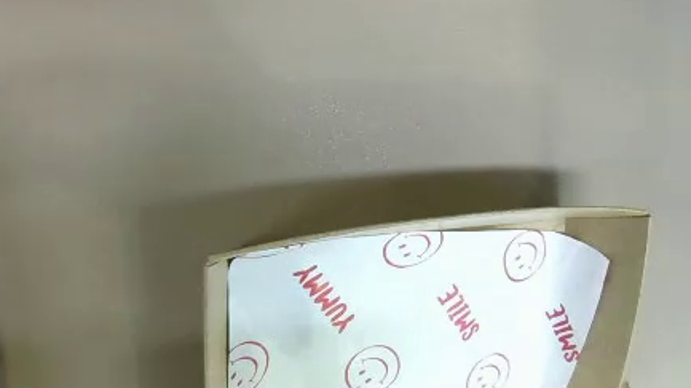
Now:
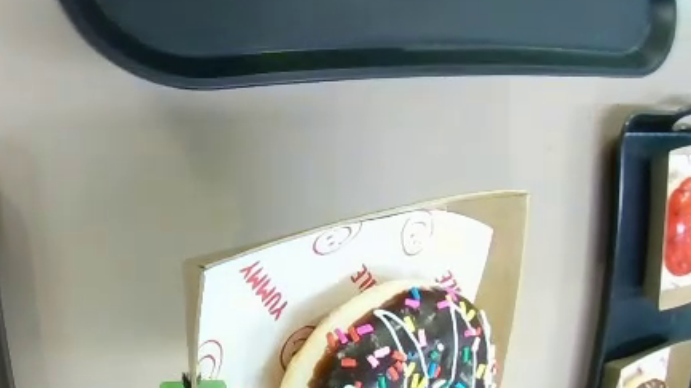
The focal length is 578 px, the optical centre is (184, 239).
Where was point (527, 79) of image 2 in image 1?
out of view
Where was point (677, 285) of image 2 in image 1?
out of view
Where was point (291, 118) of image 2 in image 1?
[567, 44]
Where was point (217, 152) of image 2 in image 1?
[433, 105]
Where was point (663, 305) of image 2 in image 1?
out of view
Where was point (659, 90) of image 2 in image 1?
out of view
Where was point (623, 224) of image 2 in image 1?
out of view
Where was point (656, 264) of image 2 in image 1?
out of view
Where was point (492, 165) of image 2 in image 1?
out of view
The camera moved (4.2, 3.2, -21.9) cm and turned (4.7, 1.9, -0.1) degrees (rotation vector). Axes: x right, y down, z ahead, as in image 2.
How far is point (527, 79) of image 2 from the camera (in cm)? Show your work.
Match in image 1: out of view, so can't triangulate
Depth by eye ≈ 37.6 cm
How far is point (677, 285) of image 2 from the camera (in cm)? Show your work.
Match in image 1: out of view, so can't triangulate
Depth by eye ≈ 38.7 cm
